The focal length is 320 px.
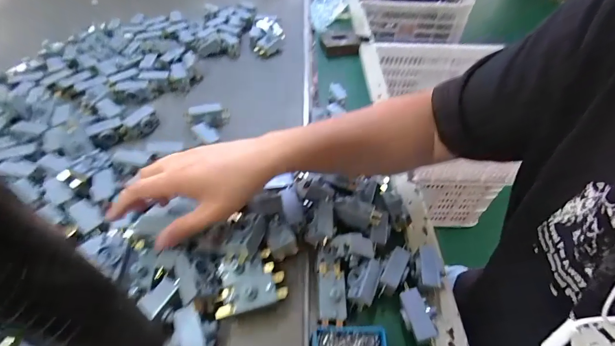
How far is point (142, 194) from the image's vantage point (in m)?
0.28

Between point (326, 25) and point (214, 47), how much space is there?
0.32m

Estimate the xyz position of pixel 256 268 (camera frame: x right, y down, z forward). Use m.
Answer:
(-0.050, 0.094, 0.311)

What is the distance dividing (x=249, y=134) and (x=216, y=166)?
767 millimetres

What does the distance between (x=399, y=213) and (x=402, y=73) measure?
840 millimetres

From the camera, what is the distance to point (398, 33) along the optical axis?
1.37 meters

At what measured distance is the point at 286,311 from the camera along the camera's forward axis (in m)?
0.31

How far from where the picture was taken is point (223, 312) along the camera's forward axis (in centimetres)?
29.8

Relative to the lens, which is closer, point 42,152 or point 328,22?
point 42,152

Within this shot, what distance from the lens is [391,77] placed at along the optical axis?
1.12m

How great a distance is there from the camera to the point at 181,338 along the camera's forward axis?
0.888ft

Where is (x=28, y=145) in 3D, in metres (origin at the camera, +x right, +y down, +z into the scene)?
(-0.363, -0.035, 0.411)

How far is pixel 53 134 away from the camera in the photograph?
424mm

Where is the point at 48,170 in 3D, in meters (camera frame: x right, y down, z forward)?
(-0.322, -0.003, 0.394)

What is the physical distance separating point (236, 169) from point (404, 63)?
0.95 m

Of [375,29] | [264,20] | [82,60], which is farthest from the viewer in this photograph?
[375,29]

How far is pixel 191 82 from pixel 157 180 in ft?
1.09

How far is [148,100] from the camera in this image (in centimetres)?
50.5

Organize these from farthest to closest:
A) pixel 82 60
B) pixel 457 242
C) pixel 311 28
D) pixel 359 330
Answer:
pixel 457 242
pixel 311 28
pixel 82 60
pixel 359 330

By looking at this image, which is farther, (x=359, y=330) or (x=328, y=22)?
(x=328, y=22)

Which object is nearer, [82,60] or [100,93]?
[100,93]

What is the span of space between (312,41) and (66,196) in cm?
62.4

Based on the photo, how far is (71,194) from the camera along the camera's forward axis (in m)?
0.36
